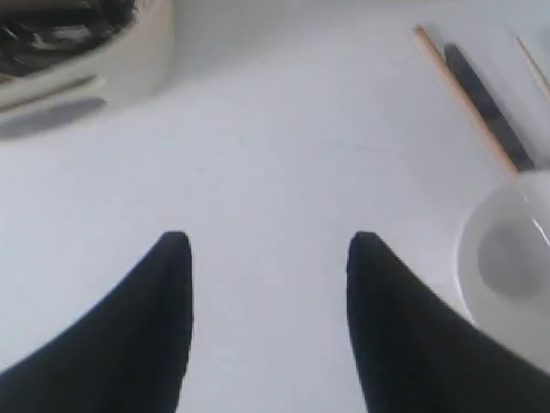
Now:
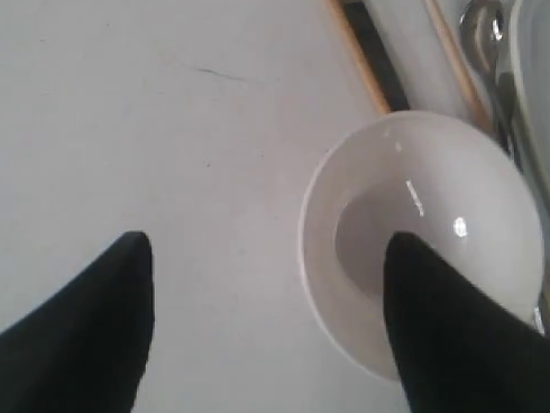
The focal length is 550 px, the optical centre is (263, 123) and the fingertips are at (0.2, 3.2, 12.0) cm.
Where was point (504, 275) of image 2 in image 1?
out of view
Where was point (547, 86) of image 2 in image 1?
out of view
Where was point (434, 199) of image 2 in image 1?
out of view
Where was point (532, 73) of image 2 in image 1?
out of view
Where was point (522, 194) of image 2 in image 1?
out of view
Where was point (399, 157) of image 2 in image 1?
[526, 206]
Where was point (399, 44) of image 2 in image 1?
[512, 106]
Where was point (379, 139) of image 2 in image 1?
[510, 195]
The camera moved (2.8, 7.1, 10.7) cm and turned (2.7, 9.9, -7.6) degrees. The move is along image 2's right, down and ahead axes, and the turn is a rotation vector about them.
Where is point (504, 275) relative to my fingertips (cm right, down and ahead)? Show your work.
Match in image 1: out of view, so can't triangulate
Depth by eye: about 25.4 cm
Right of the camera: about 11.0 cm
Down from the camera: about 6.9 cm
From the fingertips = (right, down, depth) - fingertips = (11.0, 6.9, 25.4) - (0.2, 3.2, 12.0) = (10.8, 3.7, 13.4) cm
If I closed now, would that point be between the fingertips? no
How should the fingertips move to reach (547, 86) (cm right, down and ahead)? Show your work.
Match in image 1: out of view, so can't triangulate
Depth by eye: about 31.3 cm
Right of the camera: about 15.9 cm
Down from the camera: about -2.1 cm
From the fingertips = (right, down, depth) - fingertips = (15.9, -2.1, 31.3) - (0.2, 3.2, 12.0) = (15.7, -5.3, 19.3) cm
If I closed now, would that point be between the fingertips? no
